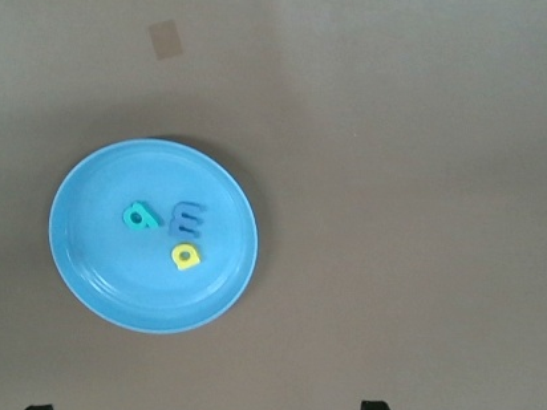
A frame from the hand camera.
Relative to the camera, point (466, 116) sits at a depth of 0.482 meters.
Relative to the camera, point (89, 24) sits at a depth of 0.442 meters.
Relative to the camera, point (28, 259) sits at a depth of 0.509 meters.
